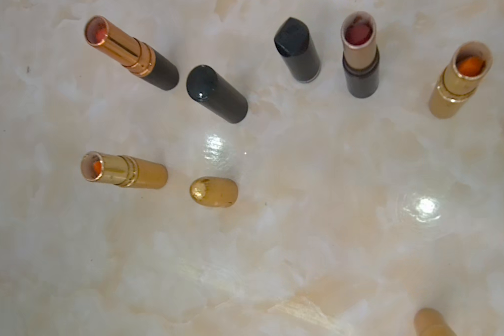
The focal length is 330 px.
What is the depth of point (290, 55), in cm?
19.0
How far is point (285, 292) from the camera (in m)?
0.230
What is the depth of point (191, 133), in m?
0.249
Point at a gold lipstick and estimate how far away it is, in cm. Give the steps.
Pixel: (118, 170)
Edge pixels: (81, 164), (167, 178)
Apparent size = √((167 − 81)² + (178 − 164)²) = 87 px
Actual size ≈ 5.3 cm
Depth = focal length × actual size ÷ apparent size = 330 × 5.3 ÷ 87 = 20.1 cm
